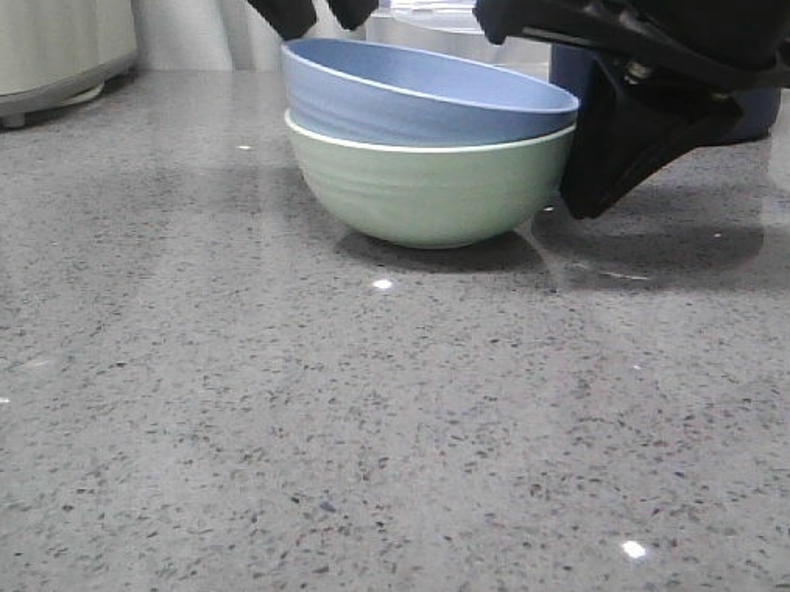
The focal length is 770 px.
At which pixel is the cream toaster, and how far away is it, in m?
(35, 11), 0.517 m
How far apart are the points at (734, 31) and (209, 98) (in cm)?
60.9
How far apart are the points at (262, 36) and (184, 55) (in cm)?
7.7
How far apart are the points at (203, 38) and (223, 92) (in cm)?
5.4
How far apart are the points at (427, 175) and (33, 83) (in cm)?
36.6
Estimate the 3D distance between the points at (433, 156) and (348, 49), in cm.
12.5
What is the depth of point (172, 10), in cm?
72.3
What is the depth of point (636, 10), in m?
0.261
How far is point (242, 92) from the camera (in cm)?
83.0
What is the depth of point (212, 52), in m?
0.742
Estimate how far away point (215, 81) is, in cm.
75.0
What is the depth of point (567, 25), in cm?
24.2
